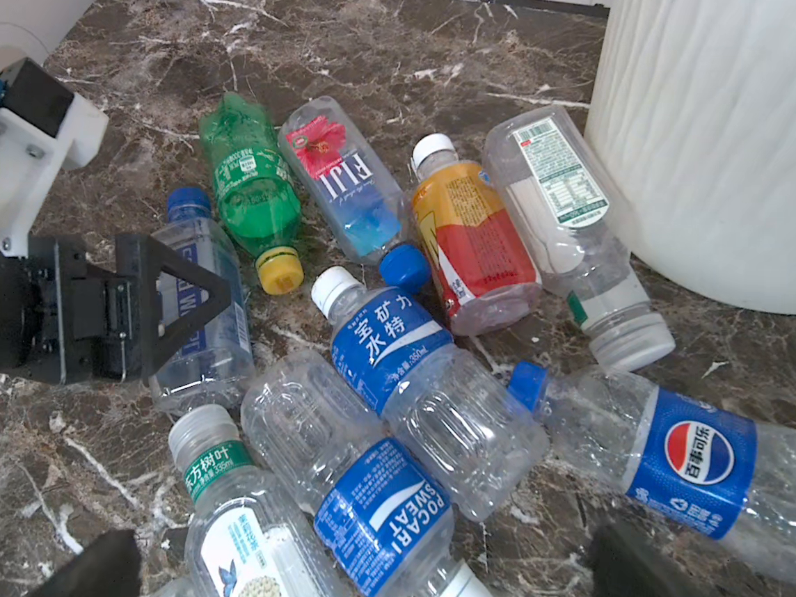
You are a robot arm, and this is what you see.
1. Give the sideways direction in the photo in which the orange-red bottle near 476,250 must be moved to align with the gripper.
Left.
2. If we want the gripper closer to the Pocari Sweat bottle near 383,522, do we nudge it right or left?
Right.
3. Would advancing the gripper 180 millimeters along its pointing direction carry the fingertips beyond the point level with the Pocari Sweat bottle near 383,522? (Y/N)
Y.
